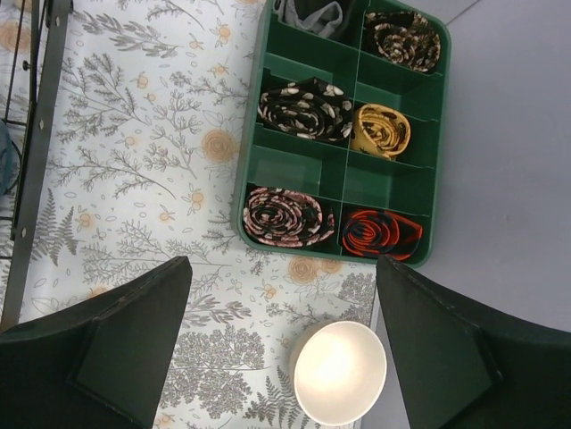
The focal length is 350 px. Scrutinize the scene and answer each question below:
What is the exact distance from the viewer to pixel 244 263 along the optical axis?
0.420m

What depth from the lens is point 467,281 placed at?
396mm

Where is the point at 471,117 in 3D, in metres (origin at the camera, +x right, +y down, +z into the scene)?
(0.229, -0.124, 0.428)

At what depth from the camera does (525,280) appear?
33.5cm

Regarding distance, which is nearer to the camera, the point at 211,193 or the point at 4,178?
the point at 4,178

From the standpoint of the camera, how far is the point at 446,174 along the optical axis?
1.477 ft

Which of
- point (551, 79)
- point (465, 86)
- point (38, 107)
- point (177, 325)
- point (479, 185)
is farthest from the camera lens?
point (465, 86)

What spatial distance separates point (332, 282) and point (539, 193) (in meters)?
0.248

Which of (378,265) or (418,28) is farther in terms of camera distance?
(418,28)

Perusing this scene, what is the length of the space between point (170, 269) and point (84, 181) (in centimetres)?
29.8

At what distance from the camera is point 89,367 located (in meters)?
0.073

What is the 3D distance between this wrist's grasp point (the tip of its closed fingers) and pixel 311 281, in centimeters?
30.9

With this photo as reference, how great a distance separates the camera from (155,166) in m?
0.388

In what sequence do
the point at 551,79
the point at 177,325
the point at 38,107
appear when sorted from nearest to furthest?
the point at 177,325 < the point at 38,107 < the point at 551,79

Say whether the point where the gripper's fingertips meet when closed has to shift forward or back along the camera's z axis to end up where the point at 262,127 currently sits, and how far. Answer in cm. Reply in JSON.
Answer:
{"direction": "forward", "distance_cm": 20.7}

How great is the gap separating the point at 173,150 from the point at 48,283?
187mm

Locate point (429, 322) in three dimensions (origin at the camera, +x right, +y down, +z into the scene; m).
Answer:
(0.038, 0.028, 0.093)

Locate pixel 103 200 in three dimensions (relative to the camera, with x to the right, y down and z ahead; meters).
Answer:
(-0.193, -0.019, 0.368)

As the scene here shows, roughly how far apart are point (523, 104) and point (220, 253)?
370mm

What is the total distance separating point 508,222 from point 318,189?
21.3 centimetres

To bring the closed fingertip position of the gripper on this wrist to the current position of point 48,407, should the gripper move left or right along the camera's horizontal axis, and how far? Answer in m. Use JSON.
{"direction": "left", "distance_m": 0.042}

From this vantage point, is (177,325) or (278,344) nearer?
(177,325)

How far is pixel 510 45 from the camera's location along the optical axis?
1.302ft

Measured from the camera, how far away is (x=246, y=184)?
13.66 inches

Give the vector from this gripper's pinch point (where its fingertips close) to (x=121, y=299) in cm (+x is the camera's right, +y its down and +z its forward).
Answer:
(-4.3, 0.3, -5.5)

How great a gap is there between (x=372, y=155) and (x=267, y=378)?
295 mm

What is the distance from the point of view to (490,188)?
0.389 m
